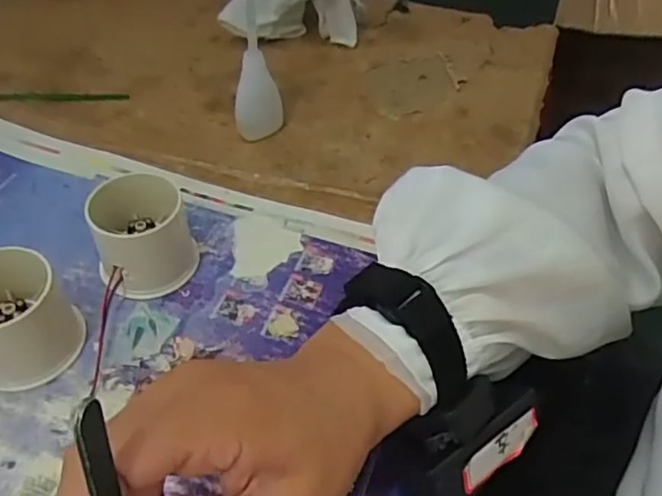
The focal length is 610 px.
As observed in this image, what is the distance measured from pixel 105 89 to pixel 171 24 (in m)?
0.115

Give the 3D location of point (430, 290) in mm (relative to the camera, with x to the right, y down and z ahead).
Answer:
(44, 19, 270)

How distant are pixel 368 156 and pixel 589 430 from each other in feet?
0.739

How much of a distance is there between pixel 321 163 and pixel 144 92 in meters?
0.161

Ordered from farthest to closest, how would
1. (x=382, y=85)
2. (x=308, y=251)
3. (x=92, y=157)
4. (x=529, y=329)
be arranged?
(x=382, y=85), (x=92, y=157), (x=308, y=251), (x=529, y=329)

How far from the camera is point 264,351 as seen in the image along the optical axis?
12.85 inches

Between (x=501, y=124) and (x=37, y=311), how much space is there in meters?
0.336

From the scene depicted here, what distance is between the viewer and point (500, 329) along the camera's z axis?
275 millimetres

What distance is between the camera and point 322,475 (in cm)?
20.8

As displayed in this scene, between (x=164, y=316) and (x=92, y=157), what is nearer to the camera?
(x=164, y=316)

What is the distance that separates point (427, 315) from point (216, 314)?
0.133 meters

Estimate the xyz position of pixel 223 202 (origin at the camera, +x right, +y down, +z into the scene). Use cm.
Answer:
(-7.1, -3.0, 40.2)

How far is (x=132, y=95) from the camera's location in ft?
1.563

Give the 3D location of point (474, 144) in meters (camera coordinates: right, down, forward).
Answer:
(0.104, -0.075, 0.441)

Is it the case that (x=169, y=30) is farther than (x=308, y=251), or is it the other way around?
(x=169, y=30)

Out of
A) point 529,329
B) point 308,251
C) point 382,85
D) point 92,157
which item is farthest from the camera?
point 382,85

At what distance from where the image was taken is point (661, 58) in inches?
53.72

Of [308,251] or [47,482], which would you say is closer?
[47,482]

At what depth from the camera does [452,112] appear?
0.465 meters

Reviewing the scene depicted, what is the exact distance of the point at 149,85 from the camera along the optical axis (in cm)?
48.5

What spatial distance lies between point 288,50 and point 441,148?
18.5cm

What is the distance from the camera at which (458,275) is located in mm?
276

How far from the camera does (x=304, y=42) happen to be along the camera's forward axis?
1.779 feet
